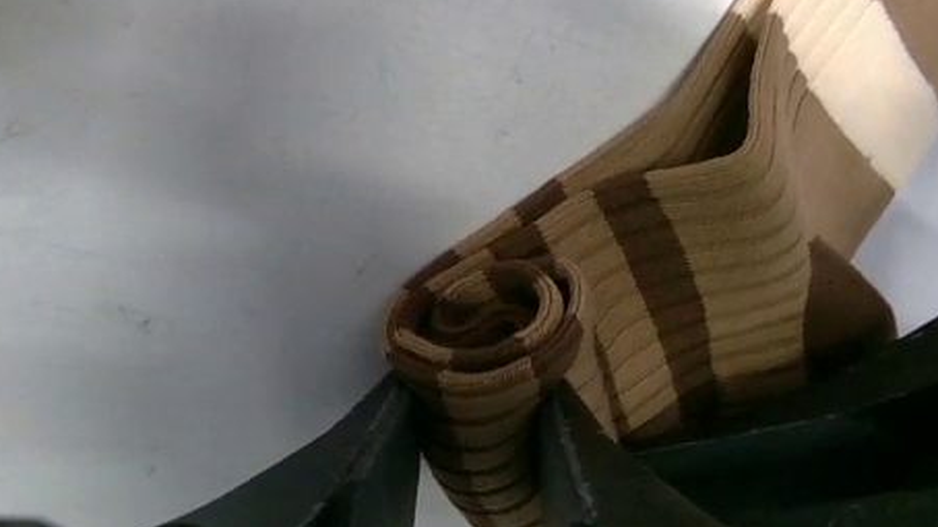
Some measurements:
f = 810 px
How far should you strafe to line up with the long brown-and-cream striped sock near x=672, y=277? Use a full sentence.
=> To be in line with the long brown-and-cream striped sock near x=672, y=277, the fingertips should slide 3.8 centimeters to the right.
Would the hand remain short of the long brown-and-cream striped sock near x=672, y=277 following a 4.8 centimeters forward move along its axis? (yes/no)
=> No
